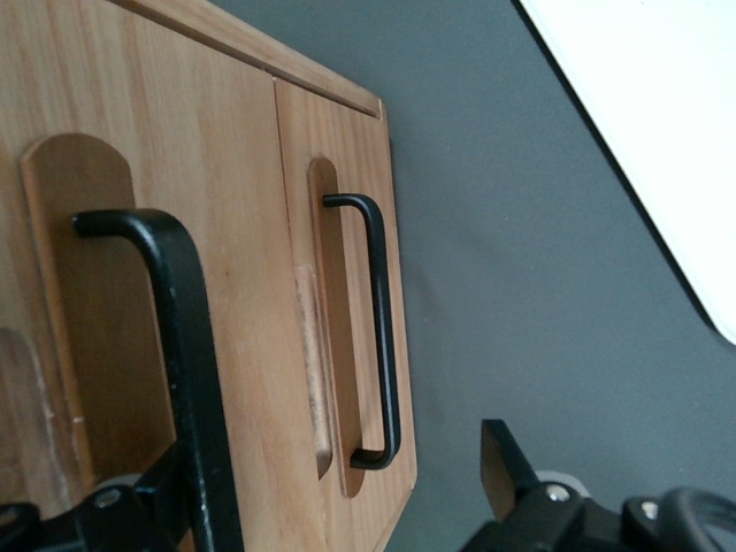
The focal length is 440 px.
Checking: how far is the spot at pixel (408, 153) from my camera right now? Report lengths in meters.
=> 0.380 meters
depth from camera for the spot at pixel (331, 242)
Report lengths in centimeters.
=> 26.8 centimeters
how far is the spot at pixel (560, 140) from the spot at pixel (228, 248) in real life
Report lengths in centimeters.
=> 26.5 centimeters
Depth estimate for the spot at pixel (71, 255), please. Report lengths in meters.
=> 0.121 meters
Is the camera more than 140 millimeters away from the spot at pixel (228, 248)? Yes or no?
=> yes
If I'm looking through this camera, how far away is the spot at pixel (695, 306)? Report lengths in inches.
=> 12.5 inches
